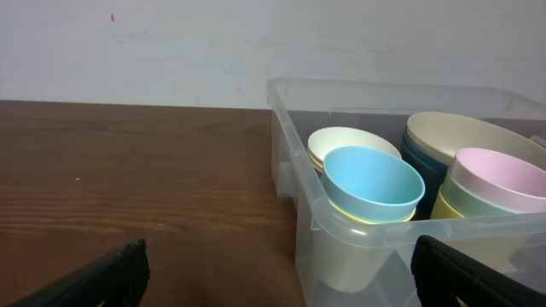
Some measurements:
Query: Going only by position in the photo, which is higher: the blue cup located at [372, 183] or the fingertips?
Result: The blue cup located at [372, 183]
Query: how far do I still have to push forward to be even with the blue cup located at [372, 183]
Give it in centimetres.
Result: 13.6
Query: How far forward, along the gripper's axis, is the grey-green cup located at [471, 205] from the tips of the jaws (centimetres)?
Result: 11.2
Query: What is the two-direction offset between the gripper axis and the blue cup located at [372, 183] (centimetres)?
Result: right: 8.6, then down: 5.8
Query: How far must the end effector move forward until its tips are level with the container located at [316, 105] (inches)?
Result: 12.7
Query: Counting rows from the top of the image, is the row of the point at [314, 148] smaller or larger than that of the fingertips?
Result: Smaller
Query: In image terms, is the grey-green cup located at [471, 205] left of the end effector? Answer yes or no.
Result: No
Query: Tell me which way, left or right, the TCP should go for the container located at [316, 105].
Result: right
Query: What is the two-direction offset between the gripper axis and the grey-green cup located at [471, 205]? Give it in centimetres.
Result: right: 16.1, then down: 6.4
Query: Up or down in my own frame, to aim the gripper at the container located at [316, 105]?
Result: down
